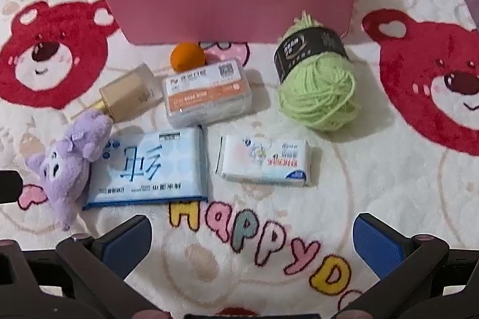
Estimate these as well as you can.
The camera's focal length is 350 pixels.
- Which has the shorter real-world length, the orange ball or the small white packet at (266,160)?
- The orange ball.
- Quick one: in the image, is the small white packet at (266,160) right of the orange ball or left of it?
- Right.
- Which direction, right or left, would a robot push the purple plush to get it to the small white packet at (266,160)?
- Right.
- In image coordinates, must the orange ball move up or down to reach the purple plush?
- Down.
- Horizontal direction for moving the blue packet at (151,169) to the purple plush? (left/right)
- Left.
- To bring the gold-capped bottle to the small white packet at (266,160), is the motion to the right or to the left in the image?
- Right.
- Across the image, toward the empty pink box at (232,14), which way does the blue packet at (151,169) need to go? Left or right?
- Right.
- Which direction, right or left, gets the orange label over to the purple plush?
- Left.
